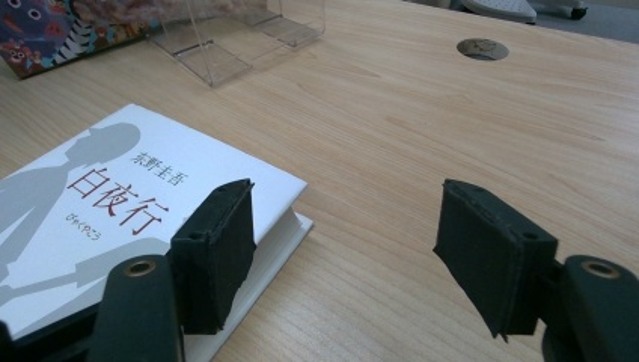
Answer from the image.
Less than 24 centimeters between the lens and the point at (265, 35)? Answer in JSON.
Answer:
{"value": false}
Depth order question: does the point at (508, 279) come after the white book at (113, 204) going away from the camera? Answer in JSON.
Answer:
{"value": false}
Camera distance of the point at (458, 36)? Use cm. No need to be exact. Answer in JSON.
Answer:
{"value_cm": 35}
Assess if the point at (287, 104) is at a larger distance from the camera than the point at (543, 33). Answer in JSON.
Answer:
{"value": false}
